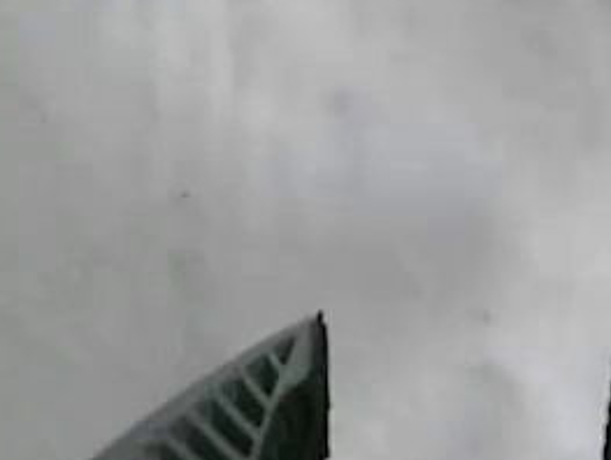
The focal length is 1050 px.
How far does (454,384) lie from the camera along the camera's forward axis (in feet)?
0.47

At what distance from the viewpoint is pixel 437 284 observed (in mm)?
141

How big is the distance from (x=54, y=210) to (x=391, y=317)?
1.94 inches

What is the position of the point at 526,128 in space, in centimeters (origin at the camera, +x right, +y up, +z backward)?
(2.8, 1.3, -13.4)

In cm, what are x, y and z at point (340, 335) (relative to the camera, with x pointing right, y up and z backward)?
(0.5, -1.4, -14.5)

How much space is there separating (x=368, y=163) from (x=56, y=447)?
6.2 cm

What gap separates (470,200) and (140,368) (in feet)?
0.17

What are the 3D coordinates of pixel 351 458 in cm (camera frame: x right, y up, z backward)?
(0.7, -3.1, -14.9)

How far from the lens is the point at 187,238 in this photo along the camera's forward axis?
14.7cm

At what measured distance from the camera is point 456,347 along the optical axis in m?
0.14

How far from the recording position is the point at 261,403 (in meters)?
0.11

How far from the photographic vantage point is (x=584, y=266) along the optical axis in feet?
0.45

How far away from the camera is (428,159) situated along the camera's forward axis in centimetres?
13.8

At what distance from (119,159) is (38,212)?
1.4cm

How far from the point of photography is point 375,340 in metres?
0.14

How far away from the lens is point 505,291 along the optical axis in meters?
0.14

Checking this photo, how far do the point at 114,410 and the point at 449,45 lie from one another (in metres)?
0.07

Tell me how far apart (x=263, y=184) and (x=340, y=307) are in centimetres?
2.0
